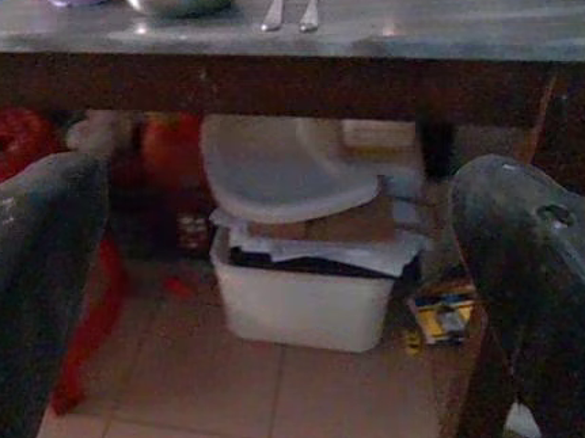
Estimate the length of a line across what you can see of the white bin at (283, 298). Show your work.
Actual size ~ 29.4 cm
Edges: (219, 279), (381, 328)
Size in pixels = sqrt((381 - 219)**2 + (328 - 279)**2) = 169 px
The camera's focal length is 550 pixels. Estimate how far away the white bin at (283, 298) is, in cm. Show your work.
Depth = focal length * actual size / size in pixels = 550 * 29.4 / 169 = 95.7 cm
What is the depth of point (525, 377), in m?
0.077
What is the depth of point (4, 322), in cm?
6.3
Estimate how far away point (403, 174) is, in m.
0.962
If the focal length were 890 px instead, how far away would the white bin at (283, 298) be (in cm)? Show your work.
Depth = focal length * actual size / size in pixels = 890 * 29.4 / 169 = 154.8 cm
